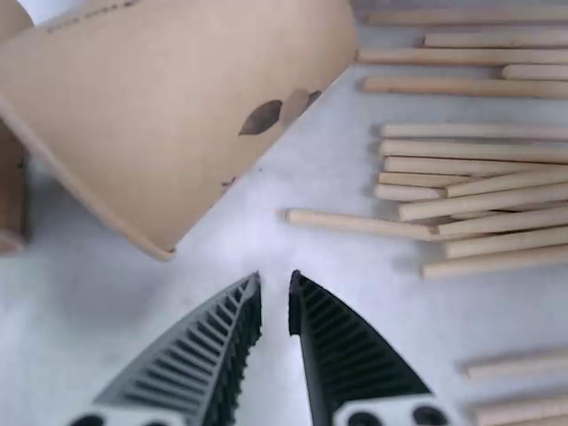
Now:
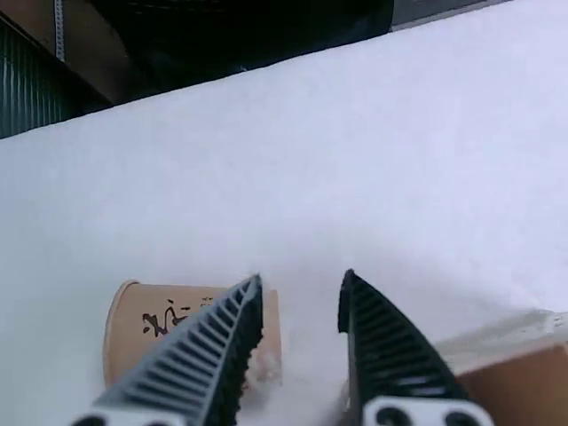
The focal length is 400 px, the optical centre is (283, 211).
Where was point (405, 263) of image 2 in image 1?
out of view
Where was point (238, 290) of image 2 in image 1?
on the gripper
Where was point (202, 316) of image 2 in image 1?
on the gripper
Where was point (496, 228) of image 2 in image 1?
out of view
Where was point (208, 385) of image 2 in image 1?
on the gripper
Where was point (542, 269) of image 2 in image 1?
out of view
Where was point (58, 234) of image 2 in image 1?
out of view
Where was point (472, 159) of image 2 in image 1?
out of view
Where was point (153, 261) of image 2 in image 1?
out of view
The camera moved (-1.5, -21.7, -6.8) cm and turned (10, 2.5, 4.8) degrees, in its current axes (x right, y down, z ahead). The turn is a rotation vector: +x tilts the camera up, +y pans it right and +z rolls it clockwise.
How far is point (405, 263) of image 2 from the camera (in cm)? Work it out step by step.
In image 1: out of view, so can't triangulate
Depth ≈ 27.1 cm
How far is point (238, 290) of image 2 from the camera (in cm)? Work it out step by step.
In image 1: it moves with the camera, so can't triangulate
Depth ≈ 12.1 cm
